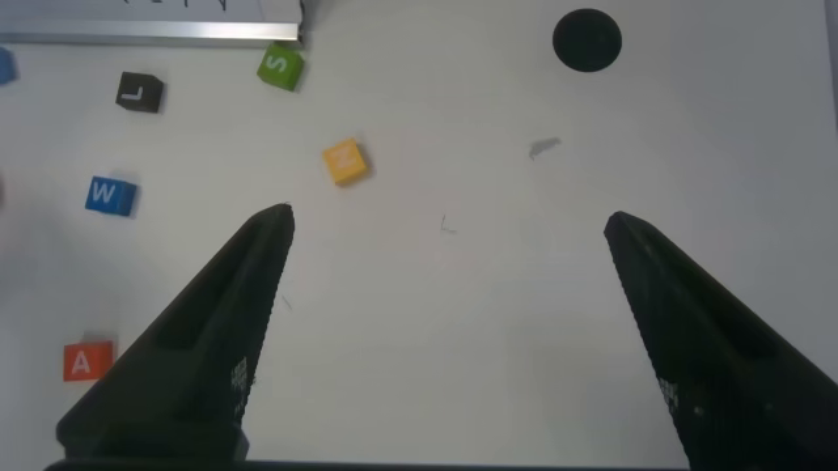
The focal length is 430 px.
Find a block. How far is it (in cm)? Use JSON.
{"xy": [111, 191], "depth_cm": 35.6}
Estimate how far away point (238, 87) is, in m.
0.376
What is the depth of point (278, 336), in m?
0.350
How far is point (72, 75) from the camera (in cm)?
38.6
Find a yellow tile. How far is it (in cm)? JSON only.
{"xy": [345, 161], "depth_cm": 34.8}
